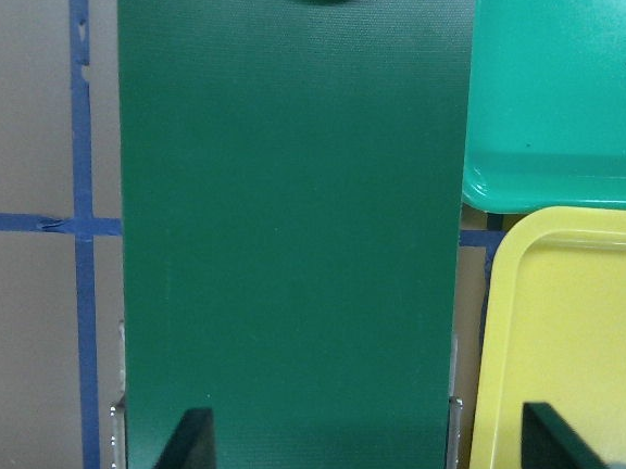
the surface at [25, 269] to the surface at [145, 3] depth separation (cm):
8
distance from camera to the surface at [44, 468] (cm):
31
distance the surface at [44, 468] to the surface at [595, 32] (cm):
41
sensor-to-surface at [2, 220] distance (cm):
29
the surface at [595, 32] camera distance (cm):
29
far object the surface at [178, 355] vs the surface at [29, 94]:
surface at [29, 94]
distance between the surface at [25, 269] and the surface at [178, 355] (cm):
12
